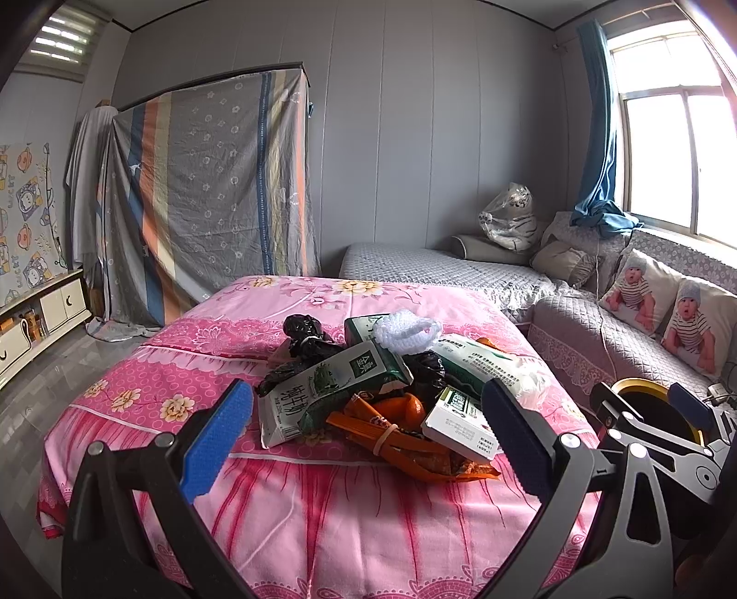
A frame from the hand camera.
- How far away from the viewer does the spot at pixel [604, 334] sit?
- About 78 cm.
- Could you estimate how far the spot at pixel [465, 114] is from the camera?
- I'd say 178 cm.
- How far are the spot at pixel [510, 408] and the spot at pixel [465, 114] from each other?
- That's roughly 236 cm.
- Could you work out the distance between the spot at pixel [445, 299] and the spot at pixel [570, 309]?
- My estimate is 78 cm.
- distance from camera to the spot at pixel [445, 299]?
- 66 cm.
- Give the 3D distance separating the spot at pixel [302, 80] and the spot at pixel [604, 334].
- Around 192 cm.
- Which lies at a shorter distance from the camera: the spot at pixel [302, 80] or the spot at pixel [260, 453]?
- It looks like the spot at pixel [260, 453] is nearer.
